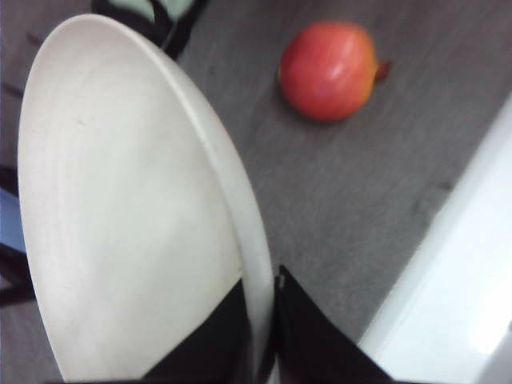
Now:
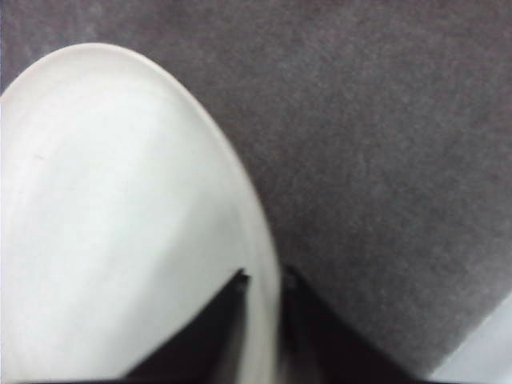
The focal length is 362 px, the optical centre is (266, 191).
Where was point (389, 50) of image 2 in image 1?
[354, 161]
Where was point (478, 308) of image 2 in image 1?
[401, 262]
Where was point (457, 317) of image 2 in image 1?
[394, 267]
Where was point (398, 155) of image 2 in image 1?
[363, 203]
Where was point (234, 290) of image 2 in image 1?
on the gripper
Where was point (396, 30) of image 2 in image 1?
[356, 153]
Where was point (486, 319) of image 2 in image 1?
[405, 266]
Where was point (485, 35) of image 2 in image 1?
[390, 156]
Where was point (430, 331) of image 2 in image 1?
[384, 275]
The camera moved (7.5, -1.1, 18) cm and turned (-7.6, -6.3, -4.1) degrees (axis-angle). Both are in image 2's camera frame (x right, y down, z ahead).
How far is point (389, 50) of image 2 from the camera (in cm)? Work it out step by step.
Same point in image 1: (354, 161)
Lens distortion: small
Without the rotation = (354, 161) rotated by (7.6, 6.3, 4.1) degrees = (404, 118)
Parallax in y = 118 - 50 = 68 px
Pixels from centre = 118 - 191 = -73 px
Depth = (focal length · move down - pixels from centre · move ahead) / parallax = (362 · (-1.1) - (-73) · 18) / 68 = (-398.2 - (-1314)) / 68 = 915.8 / 68 = 13.5 cm
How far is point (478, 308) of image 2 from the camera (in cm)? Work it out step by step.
Same point in image 1: (401, 262)
Lens distortion: small
Without the rotation = (401, 262) rotated by (7.6, 6.3, 4.1) degrees = (441, 226)
Parallax in y = 226 - 308 = -82 px
Pixels from centre = 226 - 191 = 35 px
Depth = (focal length · move down - pixels from centre · move ahead) / parallax = (362 · (-1.1) - 35 · 18) / (-82) = (-398.2 - 630) / (-82) = -1028.2 / (-82) = 12.5 cm
